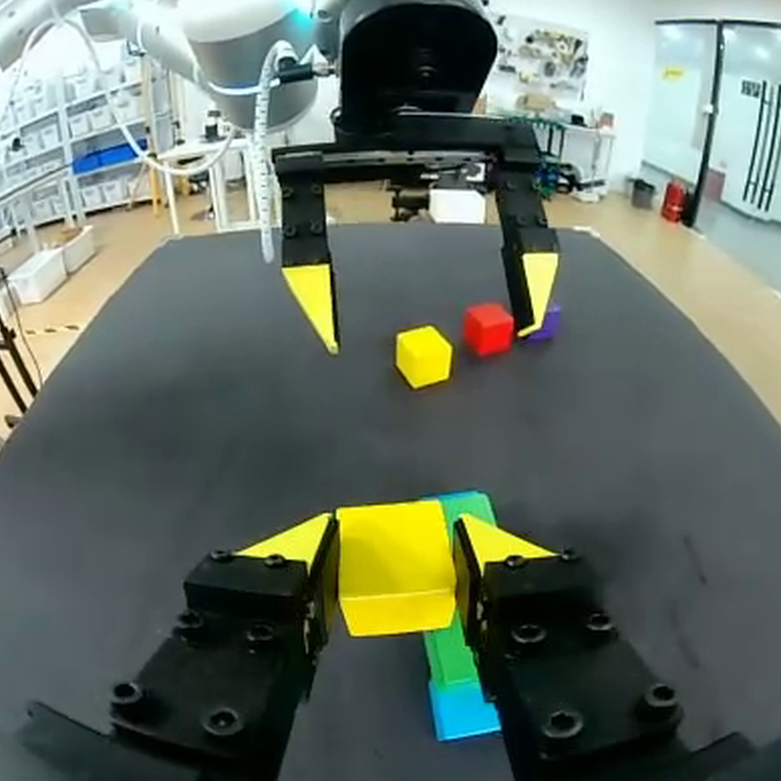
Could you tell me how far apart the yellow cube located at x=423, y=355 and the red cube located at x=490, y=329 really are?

0.068 metres

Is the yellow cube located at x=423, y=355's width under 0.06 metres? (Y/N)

Y

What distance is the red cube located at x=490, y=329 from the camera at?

0.337 metres

